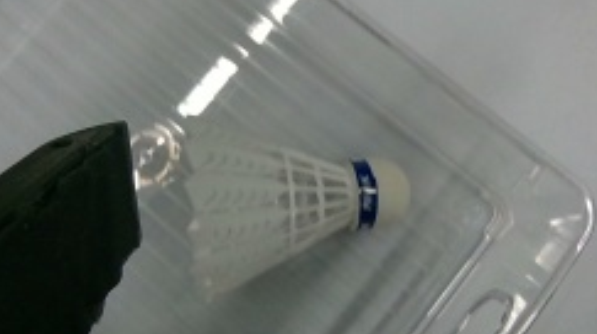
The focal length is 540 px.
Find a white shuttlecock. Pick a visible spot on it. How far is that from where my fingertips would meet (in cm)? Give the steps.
Where the fingertips would meet: pixel (394, 161), depth ≈ 11.4 cm
White shuttlecock: pixel (273, 197), depth ≈ 17.0 cm
Forward = object depth − fingertip depth = 17.0 − 11.4 = 5.6 cm
Right of the fingertips ≈ -3.4 cm
Down from the fingertips ≈ 1.5 cm
Total distance = √(forward² + right² + down²) = √(5.6² + (-3.4)² + 1.5²) = 6.7 cm
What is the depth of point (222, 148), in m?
0.166
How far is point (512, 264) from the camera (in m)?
0.209
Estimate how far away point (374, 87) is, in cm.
22.1
